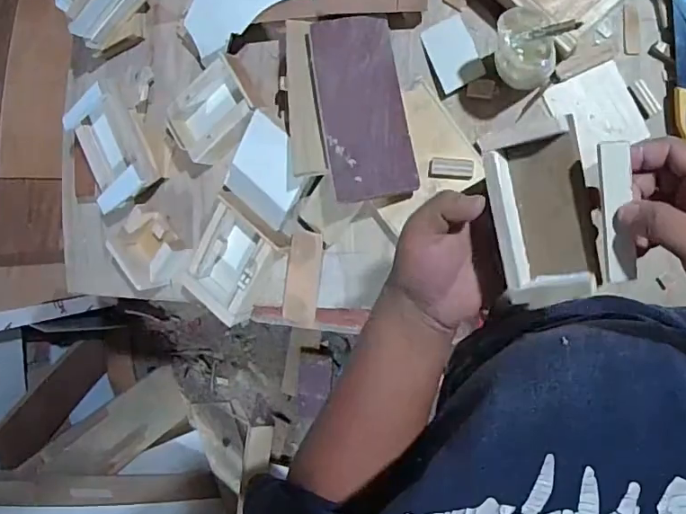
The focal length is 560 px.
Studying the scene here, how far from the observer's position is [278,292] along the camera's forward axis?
0.716 metres

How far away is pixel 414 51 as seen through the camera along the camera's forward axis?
2.018ft

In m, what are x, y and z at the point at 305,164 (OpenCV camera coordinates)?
(-0.044, -0.099, 0.609)

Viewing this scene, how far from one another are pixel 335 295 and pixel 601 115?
38.5cm

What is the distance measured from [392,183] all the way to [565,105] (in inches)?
8.43

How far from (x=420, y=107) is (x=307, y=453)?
38.8 cm

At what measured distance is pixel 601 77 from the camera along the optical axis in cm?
55.3

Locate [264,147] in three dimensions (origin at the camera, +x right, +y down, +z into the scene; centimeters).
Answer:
(-9.9, -12.5, 65.3)

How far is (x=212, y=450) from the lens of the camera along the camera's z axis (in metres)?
1.657

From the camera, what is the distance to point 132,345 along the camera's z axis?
1.702 metres

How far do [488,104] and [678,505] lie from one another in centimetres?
50.3

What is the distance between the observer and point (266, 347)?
158.9 centimetres

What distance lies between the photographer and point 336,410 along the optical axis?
41.6 cm

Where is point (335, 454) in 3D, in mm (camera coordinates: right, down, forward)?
(-14, 149, 411)

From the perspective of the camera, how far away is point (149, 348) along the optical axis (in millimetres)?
1682

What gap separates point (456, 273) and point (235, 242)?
386 mm

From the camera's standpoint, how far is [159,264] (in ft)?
2.338
